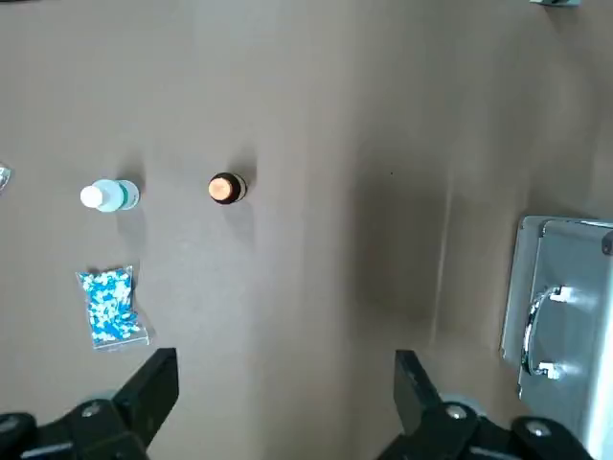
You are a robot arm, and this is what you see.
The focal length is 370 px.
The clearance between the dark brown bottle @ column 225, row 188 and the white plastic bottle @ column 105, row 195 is 13.6 centimetres.
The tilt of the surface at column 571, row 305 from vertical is 10°.
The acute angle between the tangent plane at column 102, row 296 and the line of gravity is 83°.
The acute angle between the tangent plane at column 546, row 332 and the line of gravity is 86°.
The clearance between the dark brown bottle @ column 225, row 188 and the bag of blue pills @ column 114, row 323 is 20.0 centimetres.
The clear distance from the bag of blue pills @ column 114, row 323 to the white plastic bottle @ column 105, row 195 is 9.9 centimetres.
